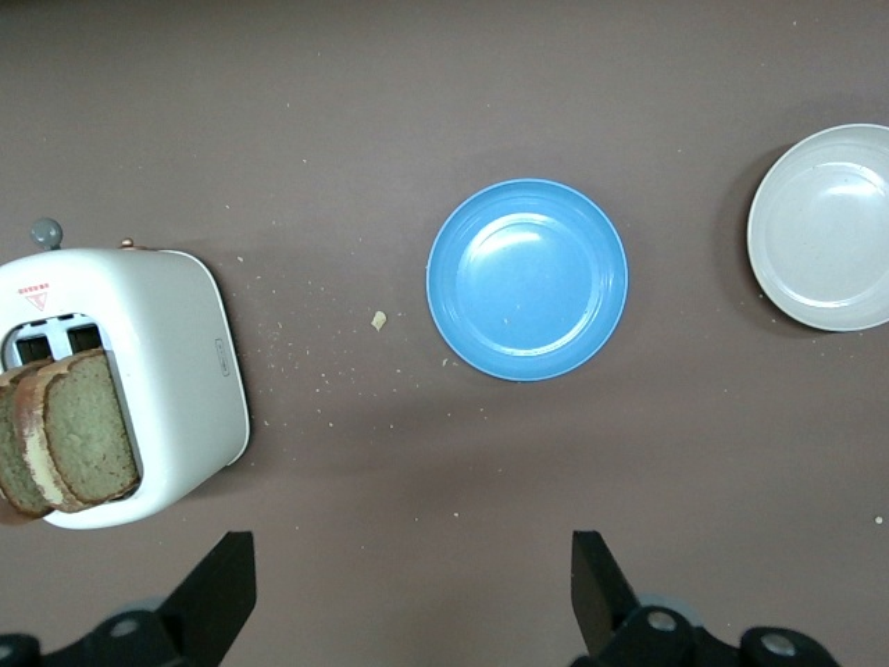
Which direction, up or down in its own view, must the hand go to point right at the white toaster?
up

I need to line up with the white toaster. How far sideways? Measure in metres. Number only. Count right as positive.
-0.219

What is the projected distance from the fingertips to the white toaster along the approach direction? Measure in metres. Number only.
0.276

Do we move right or left to line up with the blue plate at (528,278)?
right

Looking at the wrist camera feed, what's the up/down separation between the blue plate and the gripper's pointing line? Measure in metres. Number only. Positive means down.
-0.090

remaining TCP advance to the blue plate? Measure in metres. Number only.
0.392

